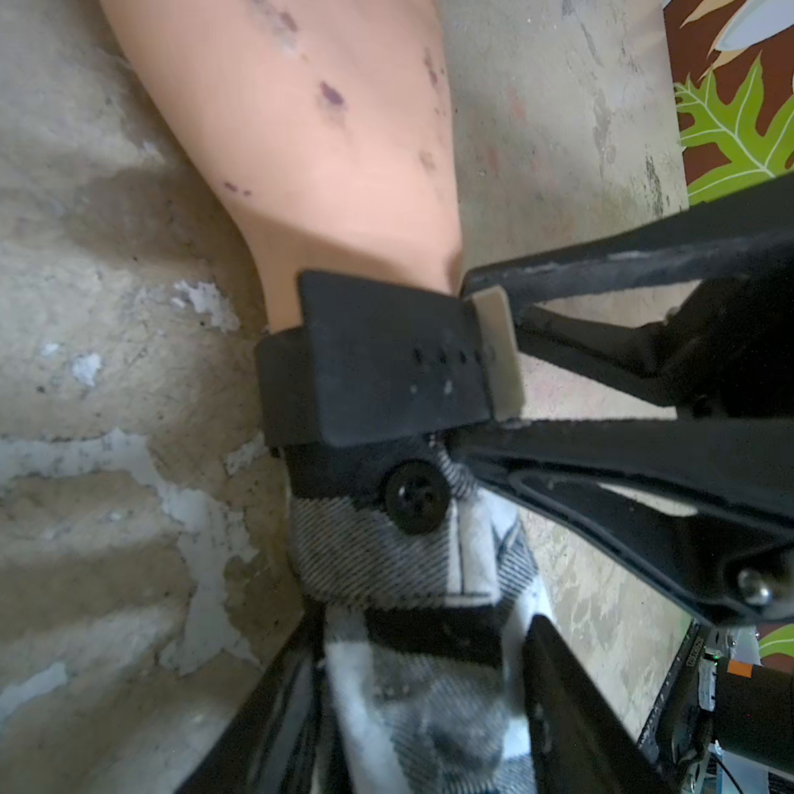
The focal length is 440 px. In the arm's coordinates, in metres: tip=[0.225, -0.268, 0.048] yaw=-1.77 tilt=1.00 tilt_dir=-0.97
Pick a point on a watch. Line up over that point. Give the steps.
Watch: pixel (383, 372)
Spot straight below the gripper: (428, 642)
Gap right in the image ≈ -0.023 m
Gap up in the image ≈ 0.050 m
Image right, in the arm's axes = (cos(yaw), sin(yaw)) = (cos(-1.77), sin(-1.77)) = (-0.198, -0.980)
Image up, in the arm's axes = (-sin(yaw), cos(yaw)) = (0.980, -0.198)
Move = gap right · image right + gap up · image up = -0.023 · (-0.198, -0.980) + 0.050 · (0.980, -0.198) = (0.054, 0.013) m
New position = tip + move = (0.225, -0.268) + (0.054, 0.013) = (0.279, -0.255) m
Length of the move = √(0.054² + 0.013²) = 0.056 m
Already lined up (within 0.02 m)? 0.056 ≥ 0.02, so no
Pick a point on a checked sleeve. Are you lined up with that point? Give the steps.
Checked sleeve: pixel (402, 563)
Spot straight below the gripper: (428, 642)
Gap right in the image ≈ -0.016 m
Gap up in the image ≈ 0.018 m
Image right, in the arm's axes = (cos(yaw), sin(yaw)) = (cos(-1.77), sin(-1.77)) = (-0.198, -0.980)
Image up, in the arm's axes = (-sin(yaw), cos(yaw)) = (0.980, -0.198)
Move = gap right · image right + gap up · image up = -0.016 · (-0.198, -0.980) + 0.018 · (0.980, -0.198) = (0.021, 0.012) m
New position = tip + move = (0.225, -0.268) + (0.021, 0.012) = (0.246, -0.256) m
Length of the move = √(0.021² + 0.012²) = 0.024 m
Lined up (within 0.02 m)? 0.024 ≥ 0.02, so no
